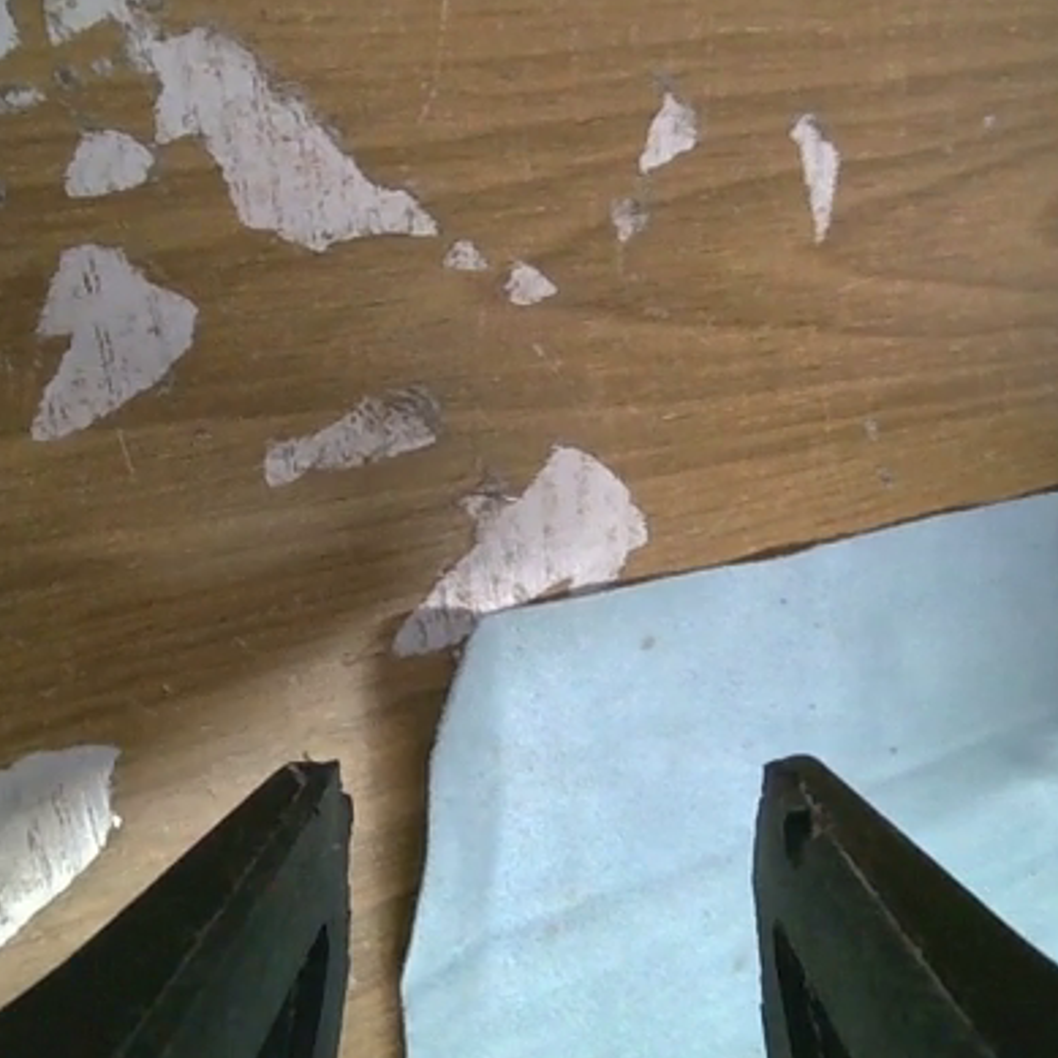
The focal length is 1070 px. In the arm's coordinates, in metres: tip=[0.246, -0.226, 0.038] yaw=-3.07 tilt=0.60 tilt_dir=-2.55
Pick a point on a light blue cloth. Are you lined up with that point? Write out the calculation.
Light blue cloth: pixel (926, 654)
Where the gripper would land if it went straight down: (418, 714)
Offset right in the image: about 0.083 m
Offset up in the image: about -0.010 m (measured parallel to the ground, though from here the point appears above the landing spot)
Image right, in the arm's axes = (cos(yaw), sin(yaw)) = (cos(-3.07), sin(-3.07)) = (-0.997, -0.072)
Image up, in the arm's axes = (-sin(yaw), cos(yaw)) = (0.072, -0.997)
Move = offset right * image right + offset up * image up = 0.083 * (-0.997, -0.072) + (-0.010) * (0.072, -0.997) = (-0.083, 0.004) m
Target = tip + move = (0.246, -0.226) + (-0.083, 0.004) = (0.163, -0.222) m
Length of the move = sqrt((-0.083)^2 + 0.004^2) = 0.083 m
Lined up (within 0.02 m)? 0.083 >= 0.02, so no
